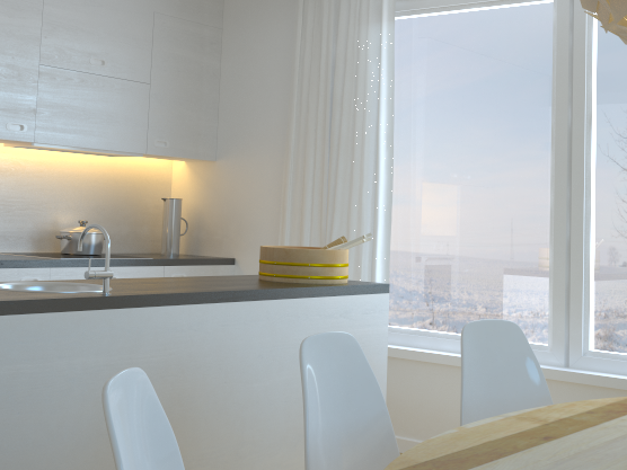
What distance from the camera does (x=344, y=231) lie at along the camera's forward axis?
18.3 ft

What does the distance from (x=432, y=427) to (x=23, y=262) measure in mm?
2259

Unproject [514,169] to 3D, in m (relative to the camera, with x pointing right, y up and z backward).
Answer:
(1.03, 0.34, -5.16)

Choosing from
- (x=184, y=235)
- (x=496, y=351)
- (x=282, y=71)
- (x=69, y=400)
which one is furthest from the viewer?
(x=184, y=235)

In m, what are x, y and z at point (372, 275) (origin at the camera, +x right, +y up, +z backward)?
(0.32, -0.21, -5.46)

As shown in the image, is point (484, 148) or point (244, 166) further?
point (244, 166)

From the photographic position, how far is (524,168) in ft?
16.8

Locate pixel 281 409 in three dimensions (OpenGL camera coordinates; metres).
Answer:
(-0.12, -0.63, -3.74)

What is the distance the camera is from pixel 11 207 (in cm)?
557

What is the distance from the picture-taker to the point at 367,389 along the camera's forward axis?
286 centimetres

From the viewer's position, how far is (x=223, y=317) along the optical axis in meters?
3.47

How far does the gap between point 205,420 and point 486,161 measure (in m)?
2.45

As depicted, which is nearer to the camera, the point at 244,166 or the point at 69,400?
the point at 69,400

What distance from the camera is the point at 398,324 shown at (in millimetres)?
5581

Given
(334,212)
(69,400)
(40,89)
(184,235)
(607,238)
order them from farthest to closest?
(184,235)
(334,212)
(40,89)
(607,238)
(69,400)

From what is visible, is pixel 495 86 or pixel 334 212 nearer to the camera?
pixel 495 86

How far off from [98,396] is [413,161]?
9.50 feet

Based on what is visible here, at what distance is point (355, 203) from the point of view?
218 inches

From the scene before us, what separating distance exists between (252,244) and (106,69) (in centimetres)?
139

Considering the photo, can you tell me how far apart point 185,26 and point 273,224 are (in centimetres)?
133

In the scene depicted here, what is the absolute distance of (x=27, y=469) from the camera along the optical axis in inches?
112

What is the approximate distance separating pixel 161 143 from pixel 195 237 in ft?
2.42

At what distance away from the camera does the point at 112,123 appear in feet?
18.4
